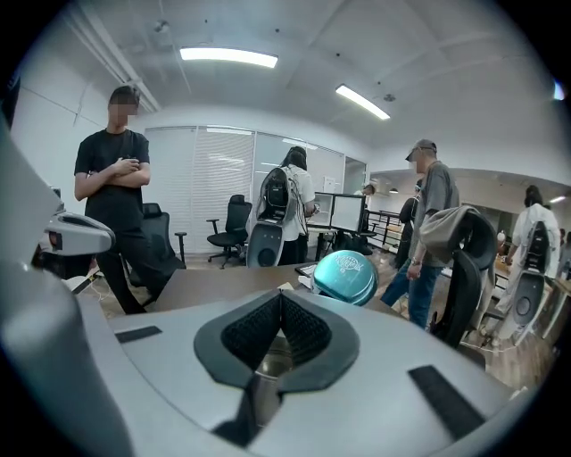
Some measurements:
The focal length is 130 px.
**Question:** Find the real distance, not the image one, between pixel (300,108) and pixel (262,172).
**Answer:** roughly 172.7 centimetres

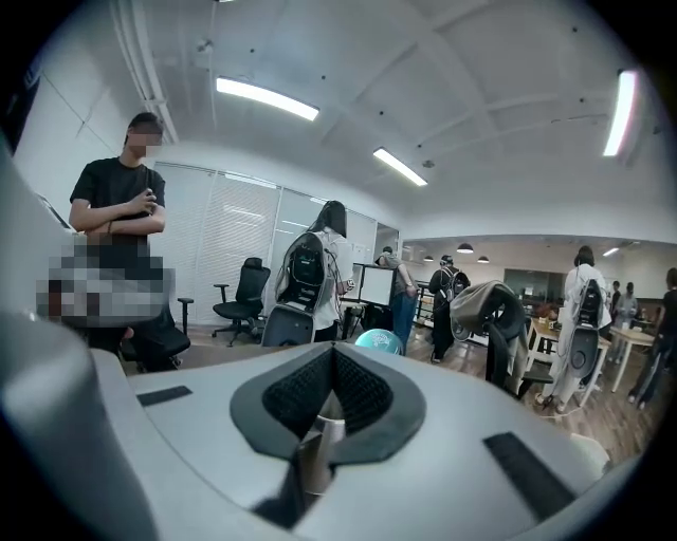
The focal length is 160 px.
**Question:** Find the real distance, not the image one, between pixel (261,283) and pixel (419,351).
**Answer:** roughly 261.6 centimetres

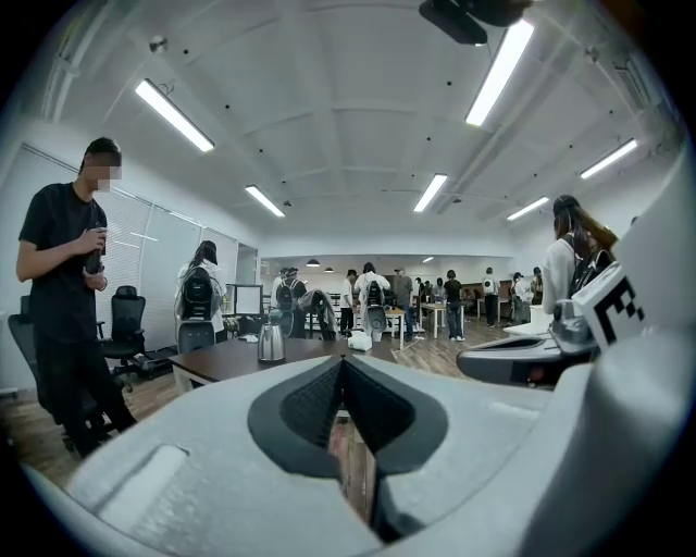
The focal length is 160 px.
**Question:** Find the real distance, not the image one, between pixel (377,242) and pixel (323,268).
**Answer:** roughly 223.3 centimetres

